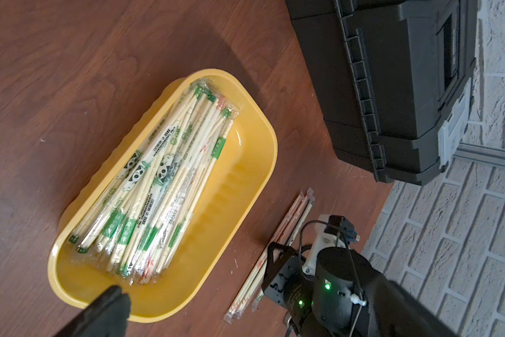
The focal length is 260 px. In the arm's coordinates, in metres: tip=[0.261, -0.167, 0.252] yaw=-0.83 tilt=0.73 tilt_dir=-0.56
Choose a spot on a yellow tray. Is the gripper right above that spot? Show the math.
Yellow tray: pixel (245, 165)
Where the gripper would land: (121, 152)
Offset right in the picture ≈ 0.159 m
Offset up in the picture ≈ -0.064 m
Picture right, in the arm's axes = (cos(yaw), sin(yaw)) = (cos(-0.83), sin(-0.83)) = (0.675, -0.738)
Picture up, in the arm's axes = (-sin(yaw), cos(yaw)) = (0.738, 0.675)
Move = offset right × picture right + offset up × picture up = 0.159 × (0.675, -0.738) + (-0.064) × (0.738, 0.675) = (0.060, -0.161) m
Target = tip + move = (0.261, -0.167) + (0.060, -0.161) = (0.321, -0.328) m
Length of the move = √(0.060² + (-0.161)²) = 0.172 m
Lined up (within 0.02 m)? 0.172 ≥ 0.02, so no
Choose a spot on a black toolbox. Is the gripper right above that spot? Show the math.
Black toolbox: pixel (383, 27)
Where the gripper would land: (121, 152)
Offset right in the picture ≈ 0.267 m
Offset up in the picture ≈ 0.102 m
Picture right, in the arm's axes = (cos(yaw), sin(yaw)) = (cos(-0.83), sin(-0.83)) = (0.675, -0.738)
Picture up, in the arm's axes = (-sin(yaw), cos(yaw)) = (0.738, 0.675)
Move = offset right × picture right + offset up × picture up = 0.267 × (0.675, -0.738) + 0.102 × (0.738, 0.675) = (0.256, -0.128) m
Target = tip + move = (0.261, -0.167) + (0.256, -0.128) = (0.517, -0.295) m
Length of the move = √(0.256² + (-0.128)²) = 0.286 m
Lined up (within 0.02 m)? 0.286 ≥ 0.02, so no
